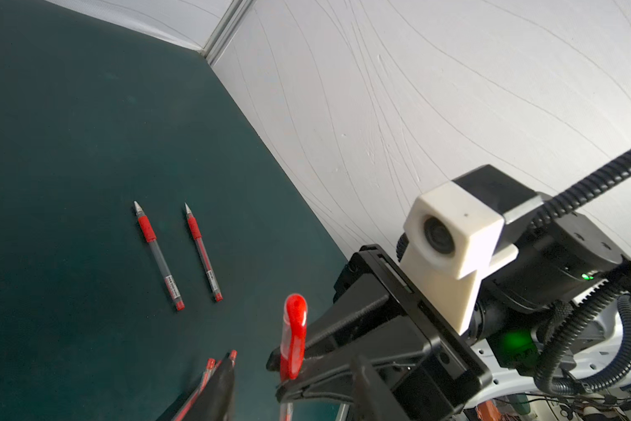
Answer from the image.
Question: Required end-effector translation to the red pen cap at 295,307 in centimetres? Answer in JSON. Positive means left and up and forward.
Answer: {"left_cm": -0.1, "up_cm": 0.4, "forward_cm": 2.5}

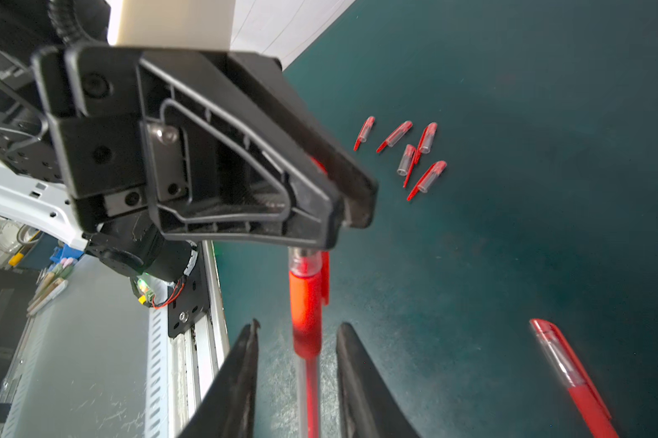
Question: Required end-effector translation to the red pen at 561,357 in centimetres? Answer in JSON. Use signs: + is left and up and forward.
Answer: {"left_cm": -17.2, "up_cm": -8.5, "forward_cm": 5.2}

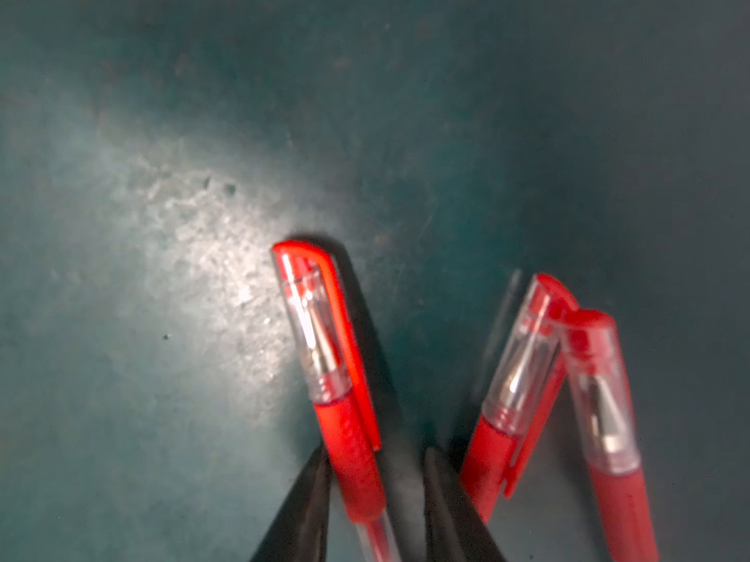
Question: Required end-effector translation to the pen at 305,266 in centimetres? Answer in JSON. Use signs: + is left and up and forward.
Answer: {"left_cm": 1.5, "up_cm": 5.3, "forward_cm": 1.0}

